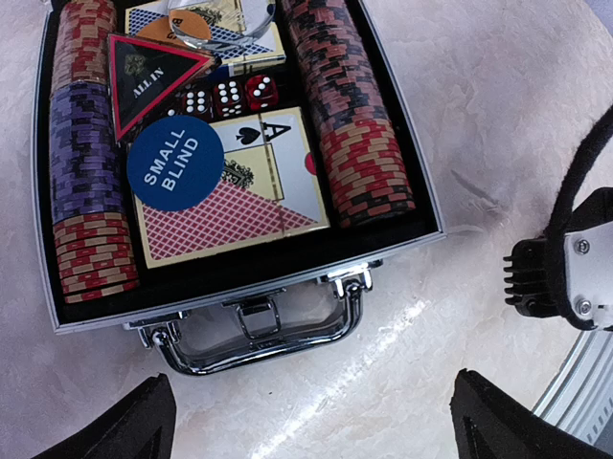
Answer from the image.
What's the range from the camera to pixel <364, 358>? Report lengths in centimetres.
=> 18.4cm.
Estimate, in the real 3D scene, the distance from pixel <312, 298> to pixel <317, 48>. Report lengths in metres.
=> 0.133m.
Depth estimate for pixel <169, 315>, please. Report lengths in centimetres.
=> 14.0cm.
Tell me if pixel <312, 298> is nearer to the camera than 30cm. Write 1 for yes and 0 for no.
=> 1
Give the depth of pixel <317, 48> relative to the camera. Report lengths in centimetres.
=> 15.7cm.
